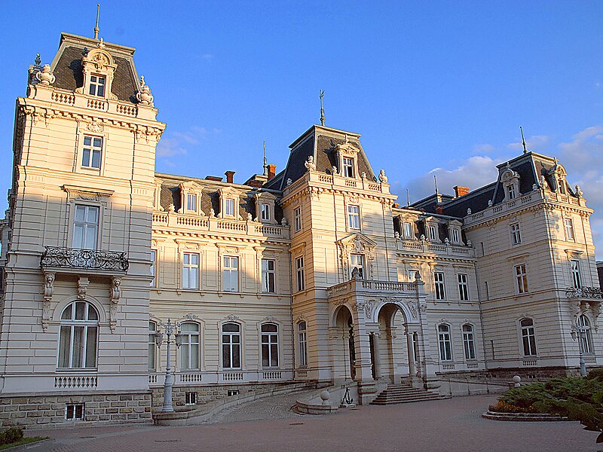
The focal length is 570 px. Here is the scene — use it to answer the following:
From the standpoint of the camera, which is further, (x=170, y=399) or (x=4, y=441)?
(x=170, y=399)

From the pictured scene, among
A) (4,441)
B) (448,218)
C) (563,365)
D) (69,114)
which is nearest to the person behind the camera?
(4,441)

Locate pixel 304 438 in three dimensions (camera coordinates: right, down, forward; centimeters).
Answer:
(10, 603, 1623)

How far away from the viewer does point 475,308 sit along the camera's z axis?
45562 mm

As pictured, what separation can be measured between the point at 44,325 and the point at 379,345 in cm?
2083

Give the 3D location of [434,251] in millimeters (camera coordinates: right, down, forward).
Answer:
(10440, 2041, 45000)

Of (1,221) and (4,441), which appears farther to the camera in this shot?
(1,221)

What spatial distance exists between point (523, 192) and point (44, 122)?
1347 inches

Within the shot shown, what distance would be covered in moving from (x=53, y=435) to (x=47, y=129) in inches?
517

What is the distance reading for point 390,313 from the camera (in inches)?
1448

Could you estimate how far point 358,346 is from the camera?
106 ft

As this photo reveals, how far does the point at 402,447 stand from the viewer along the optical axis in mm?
13766

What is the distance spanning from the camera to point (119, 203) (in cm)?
2598

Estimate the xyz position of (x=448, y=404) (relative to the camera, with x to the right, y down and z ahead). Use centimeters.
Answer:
(730, 887, 2855)

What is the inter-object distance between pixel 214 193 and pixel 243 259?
4.88 meters

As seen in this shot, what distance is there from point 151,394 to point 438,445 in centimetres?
1455

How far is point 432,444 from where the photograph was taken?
13930 mm

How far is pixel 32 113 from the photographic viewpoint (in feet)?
82.9

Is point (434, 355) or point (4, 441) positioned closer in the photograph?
point (4, 441)

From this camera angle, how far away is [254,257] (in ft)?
122

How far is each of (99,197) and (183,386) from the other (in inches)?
500

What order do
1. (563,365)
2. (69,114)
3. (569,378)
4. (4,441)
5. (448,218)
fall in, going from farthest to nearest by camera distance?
(448,218)
(563,365)
(69,114)
(569,378)
(4,441)

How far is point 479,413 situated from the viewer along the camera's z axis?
879 inches
